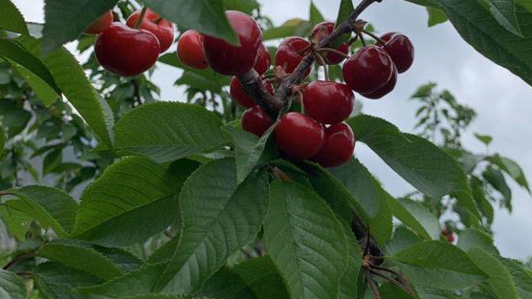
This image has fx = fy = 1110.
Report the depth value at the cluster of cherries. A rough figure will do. about 0.42 m
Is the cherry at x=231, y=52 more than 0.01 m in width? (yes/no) yes
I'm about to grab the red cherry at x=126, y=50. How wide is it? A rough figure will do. about 0.03 m
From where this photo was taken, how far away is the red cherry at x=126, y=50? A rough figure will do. about 0.44 m
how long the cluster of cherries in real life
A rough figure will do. about 0.13 m
